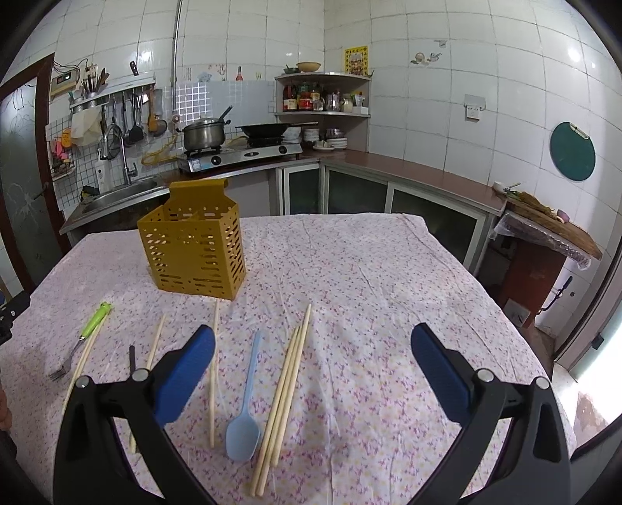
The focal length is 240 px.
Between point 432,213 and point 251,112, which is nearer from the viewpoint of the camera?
point 432,213

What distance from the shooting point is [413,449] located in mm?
162

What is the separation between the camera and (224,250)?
1.032 feet

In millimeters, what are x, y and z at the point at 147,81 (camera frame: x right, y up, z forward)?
(-999, 1060, 900)

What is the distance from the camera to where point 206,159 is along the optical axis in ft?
3.494

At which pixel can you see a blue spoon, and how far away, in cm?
(245, 420), 19.6 cm

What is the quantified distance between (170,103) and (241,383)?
1.673m

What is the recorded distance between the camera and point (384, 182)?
1.167m

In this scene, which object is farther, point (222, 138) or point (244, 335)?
point (222, 138)

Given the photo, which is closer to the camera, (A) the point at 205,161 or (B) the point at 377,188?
(A) the point at 205,161

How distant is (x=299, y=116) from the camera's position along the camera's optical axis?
1.779m

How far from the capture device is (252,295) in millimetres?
363

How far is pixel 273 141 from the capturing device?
1.383m

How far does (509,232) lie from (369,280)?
917 millimetres

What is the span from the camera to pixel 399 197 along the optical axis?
114.4 cm

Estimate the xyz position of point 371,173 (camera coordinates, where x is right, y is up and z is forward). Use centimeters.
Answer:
(32.2, 43.9, 121.1)

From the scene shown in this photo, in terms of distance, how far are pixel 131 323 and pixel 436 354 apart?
39.8 cm

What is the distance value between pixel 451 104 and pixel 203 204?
5.320ft
